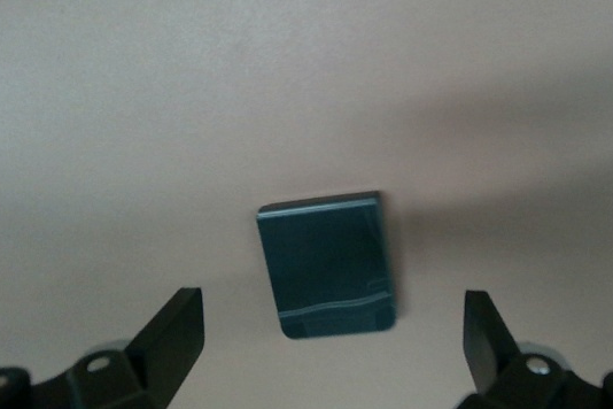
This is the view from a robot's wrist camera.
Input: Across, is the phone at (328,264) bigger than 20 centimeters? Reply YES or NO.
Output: NO
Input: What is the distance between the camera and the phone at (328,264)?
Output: Somewhere near 25.8 centimeters.
